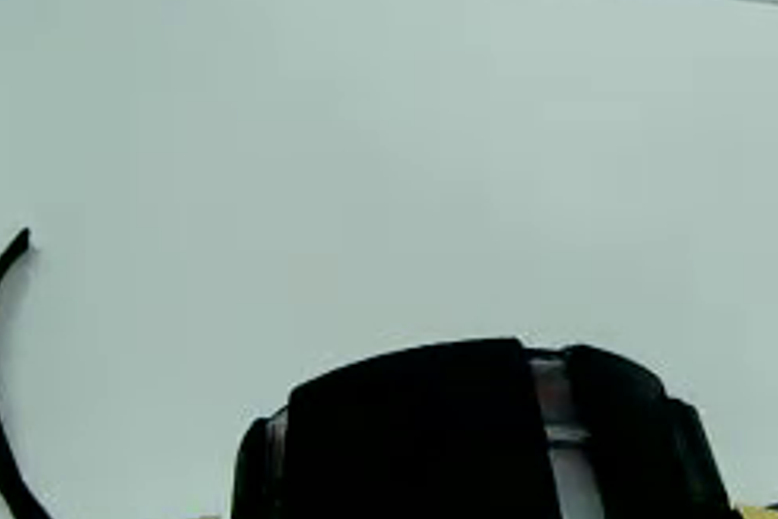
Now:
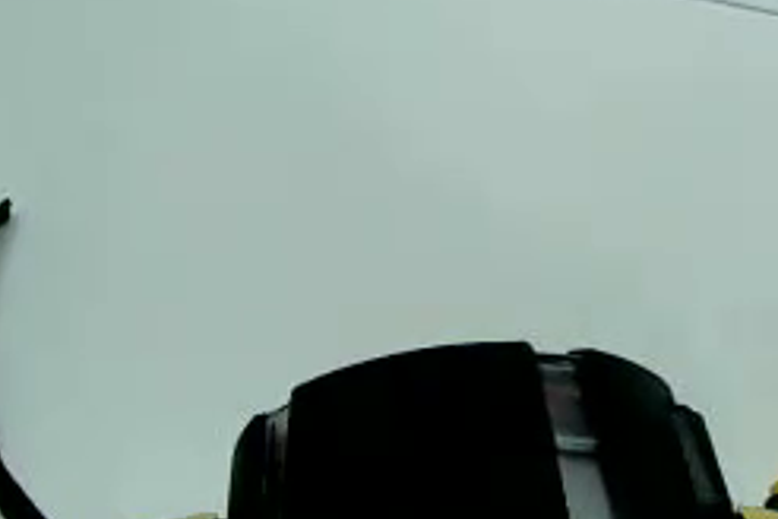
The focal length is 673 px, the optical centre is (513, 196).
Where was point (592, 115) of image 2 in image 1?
[606, 119]
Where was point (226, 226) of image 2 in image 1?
[239, 246]
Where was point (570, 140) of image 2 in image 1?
[583, 145]
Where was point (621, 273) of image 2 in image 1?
[635, 277]
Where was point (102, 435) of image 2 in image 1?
[119, 453]
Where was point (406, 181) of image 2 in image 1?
[417, 195]
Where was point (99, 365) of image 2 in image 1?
[116, 386]
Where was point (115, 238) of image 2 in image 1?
[132, 263]
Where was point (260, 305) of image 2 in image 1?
[273, 322]
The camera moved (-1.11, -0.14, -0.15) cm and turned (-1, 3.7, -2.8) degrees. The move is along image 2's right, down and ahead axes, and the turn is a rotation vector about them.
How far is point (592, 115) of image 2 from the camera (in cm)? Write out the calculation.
In image 1: (606, 119)
Lens distortion: small
With the camera's turn undone = (606, 119) rotated by (1, -3.7, 2.8) degrees = (566, 111)
Shift in x = 566 - 592 = -26 px
Pixels from centre = 566 - 513 = 53 px
Depth = (focal length * move right - pixels from centre * move ahead) / shift = (673 * (-1.11) - 53 * (-0.15)) / (-26) = (-747.03 - (-7.95)) / (-26) = -739.08 / (-26) = 28.4 cm
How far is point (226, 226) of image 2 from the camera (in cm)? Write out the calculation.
In image 1: (239, 246)
Lens distortion: too large to triangulate
Depth by eye ~ 20.9 cm
